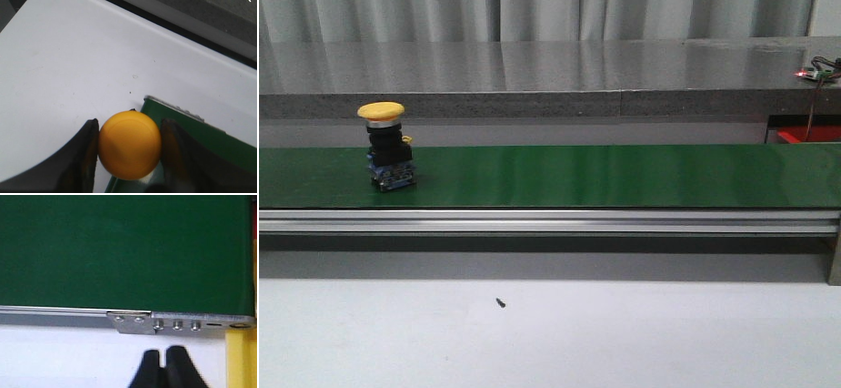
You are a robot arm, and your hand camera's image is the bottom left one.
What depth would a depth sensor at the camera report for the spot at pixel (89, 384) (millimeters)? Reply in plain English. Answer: About 366 mm.
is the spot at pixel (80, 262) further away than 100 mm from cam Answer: yep
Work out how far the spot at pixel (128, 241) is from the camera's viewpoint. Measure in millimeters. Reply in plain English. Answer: It's 324 mm away.
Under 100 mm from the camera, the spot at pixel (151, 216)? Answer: nope
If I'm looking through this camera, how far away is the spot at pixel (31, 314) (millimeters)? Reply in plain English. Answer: 325 mm.
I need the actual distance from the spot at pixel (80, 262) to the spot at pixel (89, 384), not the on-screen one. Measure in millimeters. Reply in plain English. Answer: That's roughly 112 mm.
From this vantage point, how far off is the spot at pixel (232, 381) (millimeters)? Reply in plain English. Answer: I'd estimate 320 mm.
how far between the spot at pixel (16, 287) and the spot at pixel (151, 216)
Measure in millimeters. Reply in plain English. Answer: ~119 mm
